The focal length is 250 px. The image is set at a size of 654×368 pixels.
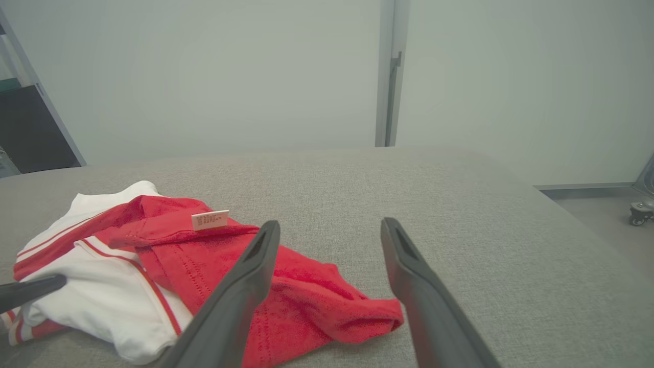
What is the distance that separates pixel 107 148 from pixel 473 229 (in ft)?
3.410

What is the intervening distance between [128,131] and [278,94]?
1.603 ft

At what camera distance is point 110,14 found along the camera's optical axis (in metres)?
0.596

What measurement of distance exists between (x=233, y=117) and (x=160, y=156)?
0.289 m

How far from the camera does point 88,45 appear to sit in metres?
0.631

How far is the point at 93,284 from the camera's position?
0.191m

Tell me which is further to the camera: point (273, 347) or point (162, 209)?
point (162, 209)

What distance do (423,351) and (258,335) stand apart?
14.1 cm

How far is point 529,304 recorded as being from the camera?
0.200m

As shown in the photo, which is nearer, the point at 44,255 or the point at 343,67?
the point at 44,255

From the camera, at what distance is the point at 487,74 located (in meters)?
0.681

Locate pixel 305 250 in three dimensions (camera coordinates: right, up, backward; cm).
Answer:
(-2.1, -4.3, -24.5)

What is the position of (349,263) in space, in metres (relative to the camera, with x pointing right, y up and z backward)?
(0.021, -0.053, -0.233)

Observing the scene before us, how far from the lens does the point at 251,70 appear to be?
2.211 feet

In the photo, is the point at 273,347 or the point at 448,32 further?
the point at 448,32

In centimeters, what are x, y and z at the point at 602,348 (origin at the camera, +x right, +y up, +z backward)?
(20.1, -10.4, -17.1)

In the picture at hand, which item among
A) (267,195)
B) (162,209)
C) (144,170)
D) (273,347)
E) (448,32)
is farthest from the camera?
(448,32)

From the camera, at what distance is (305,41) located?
638mm

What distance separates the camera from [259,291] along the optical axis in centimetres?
8.3

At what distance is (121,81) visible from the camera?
0.683 metres

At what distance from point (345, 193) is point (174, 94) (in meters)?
0.666

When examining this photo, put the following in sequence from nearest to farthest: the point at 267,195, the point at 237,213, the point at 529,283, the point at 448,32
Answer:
the point at 529,283 < the point at 237,213 < the point at 267,195 < the point at 448,32

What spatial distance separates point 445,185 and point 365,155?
151mm
